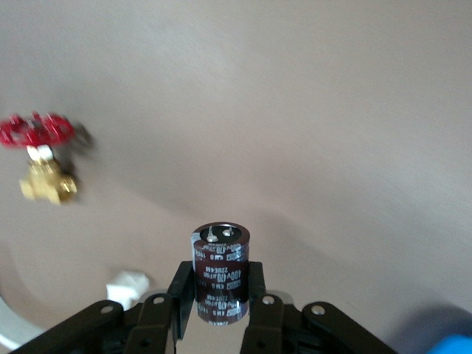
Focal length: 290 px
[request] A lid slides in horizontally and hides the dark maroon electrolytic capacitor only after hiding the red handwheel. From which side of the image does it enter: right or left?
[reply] Left
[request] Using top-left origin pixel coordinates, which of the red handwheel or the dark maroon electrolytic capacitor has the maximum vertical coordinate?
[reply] The dark maroon electrolytic capacitor
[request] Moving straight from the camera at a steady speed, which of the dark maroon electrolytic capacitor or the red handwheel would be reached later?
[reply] The red handwheel
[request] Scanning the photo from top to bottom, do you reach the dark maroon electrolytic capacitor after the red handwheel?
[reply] Yes
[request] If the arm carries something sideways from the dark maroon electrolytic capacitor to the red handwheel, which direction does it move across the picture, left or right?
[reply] Left
